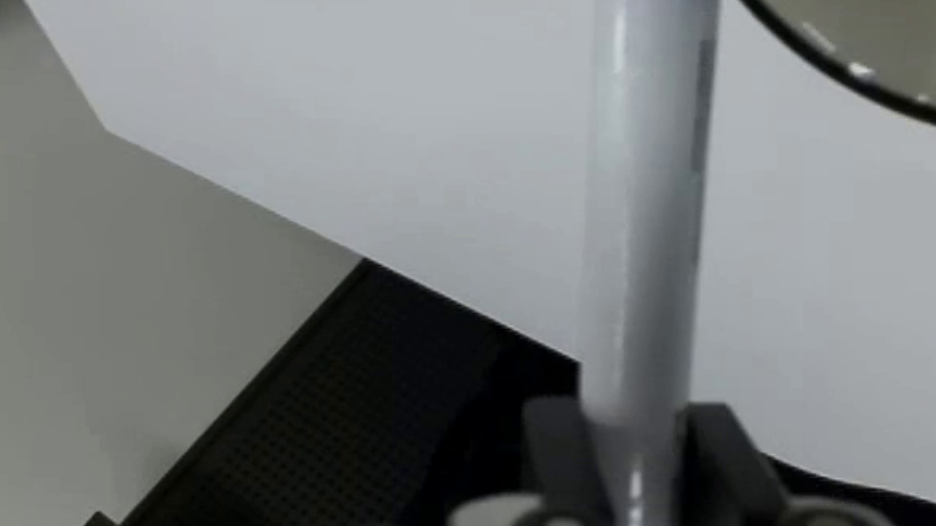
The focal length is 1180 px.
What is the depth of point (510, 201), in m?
0.49
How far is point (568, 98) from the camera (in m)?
0.41
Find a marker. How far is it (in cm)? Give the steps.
Position in the image: (643, 173)
Edges: (591, 181), (703, 187)
Size in the image = √((703 − 591)² + (187 − 181)²) = 112 px
Real size ≈ 1.4 cm
Depth = focal length × real size / size in the image = 1180 × 1.4 / 112 = 14.8 cm
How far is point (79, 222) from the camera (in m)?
1.11
